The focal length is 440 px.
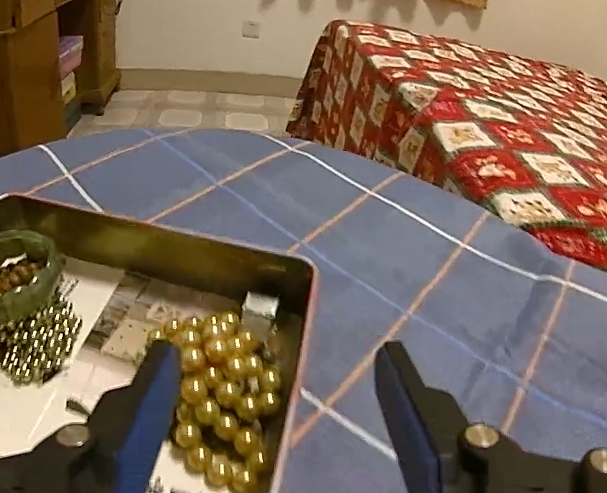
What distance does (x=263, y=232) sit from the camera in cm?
31.3

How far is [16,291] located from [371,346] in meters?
0.19

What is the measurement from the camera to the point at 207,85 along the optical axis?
2.12 meters

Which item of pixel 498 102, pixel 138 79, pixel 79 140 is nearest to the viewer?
pixel 79 140

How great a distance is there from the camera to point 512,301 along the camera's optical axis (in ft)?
0.93

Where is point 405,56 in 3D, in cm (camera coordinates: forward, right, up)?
(89.7, 23.2, 41.8)

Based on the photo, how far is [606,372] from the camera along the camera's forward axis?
0.23 meters

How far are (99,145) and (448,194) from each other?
1.038 ft

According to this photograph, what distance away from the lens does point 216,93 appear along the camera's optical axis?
2.13 metres

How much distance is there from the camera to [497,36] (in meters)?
2.11

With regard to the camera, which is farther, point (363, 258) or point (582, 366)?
point (363, 258)

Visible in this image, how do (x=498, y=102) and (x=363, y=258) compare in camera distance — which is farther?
(x=498, y=102)

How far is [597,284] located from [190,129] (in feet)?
1.24

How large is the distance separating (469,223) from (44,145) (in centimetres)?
38.1

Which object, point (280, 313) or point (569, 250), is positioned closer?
point (280, 313)

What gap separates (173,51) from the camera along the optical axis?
1994 millimetres

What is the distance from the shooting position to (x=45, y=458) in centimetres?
6.4

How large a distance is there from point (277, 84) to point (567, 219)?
1991 mm

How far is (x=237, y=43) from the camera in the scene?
2.02 meters

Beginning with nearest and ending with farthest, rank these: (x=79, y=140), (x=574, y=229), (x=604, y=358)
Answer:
1. (x=604, y=358)
2. (x=79, y=140)
3. (x=574, y=229)

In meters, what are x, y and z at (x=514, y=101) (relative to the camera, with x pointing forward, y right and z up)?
(0.768, 0.421, 0.282)

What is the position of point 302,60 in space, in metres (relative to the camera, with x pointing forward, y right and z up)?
(2.131, 0.006, 0.958)

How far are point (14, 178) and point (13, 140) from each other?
2.907ft
